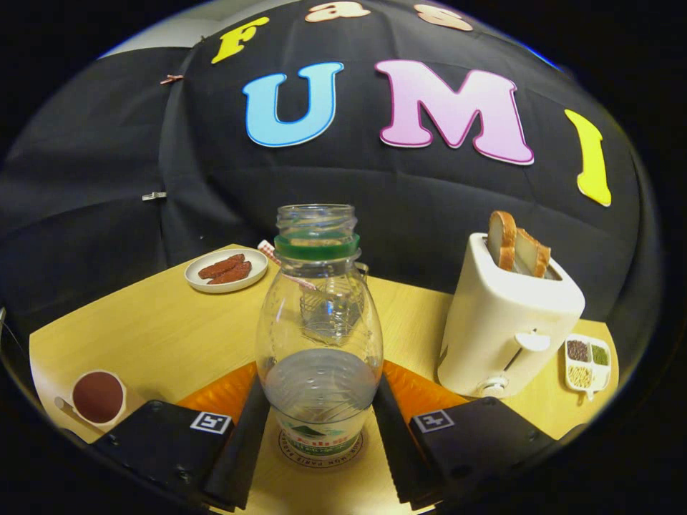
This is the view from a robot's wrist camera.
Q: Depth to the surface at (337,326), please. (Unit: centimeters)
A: 8.8
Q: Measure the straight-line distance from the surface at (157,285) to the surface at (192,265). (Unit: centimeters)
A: 12.0
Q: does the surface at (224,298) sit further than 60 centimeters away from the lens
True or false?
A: False
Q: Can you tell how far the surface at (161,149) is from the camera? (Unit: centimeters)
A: 63.5
